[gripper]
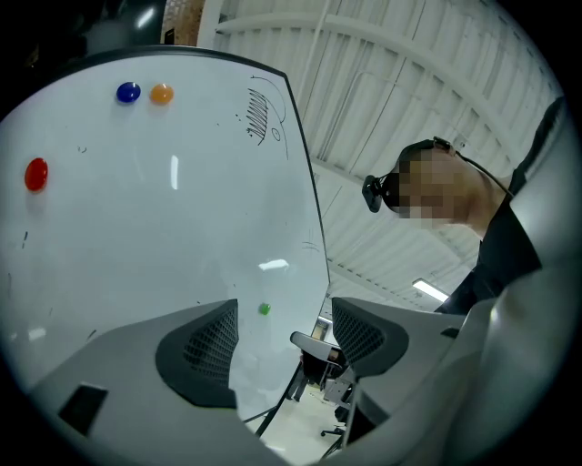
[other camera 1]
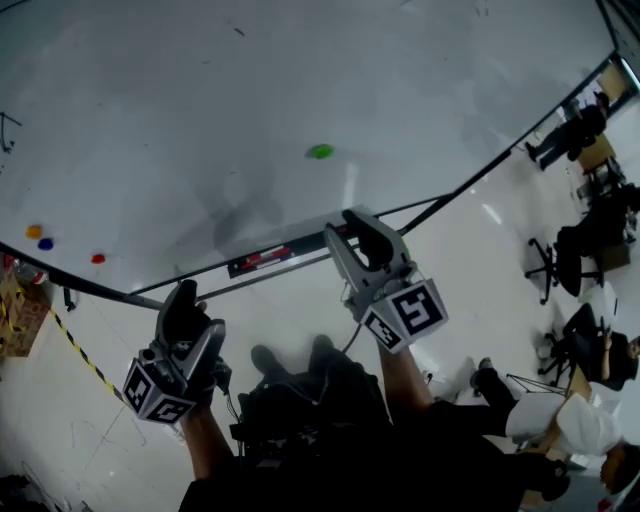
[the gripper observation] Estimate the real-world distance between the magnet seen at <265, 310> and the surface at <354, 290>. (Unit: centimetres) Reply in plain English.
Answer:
The distance separating the magnet seen at <265, 310> and the surface at <354, 290> is roughly 349.3 cm.
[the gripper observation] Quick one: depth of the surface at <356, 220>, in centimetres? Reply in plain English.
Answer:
The camera depth at the surface at <356, 220> is 194.2 cm.
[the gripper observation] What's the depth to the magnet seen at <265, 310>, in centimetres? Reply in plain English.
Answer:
The image puts the magnet seen at <265, 310> at a depth of 32.4 cm.
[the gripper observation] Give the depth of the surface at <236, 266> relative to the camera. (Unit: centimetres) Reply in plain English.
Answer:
Measured from the camera, the surface at <236, 266> is 24.2 cm away.
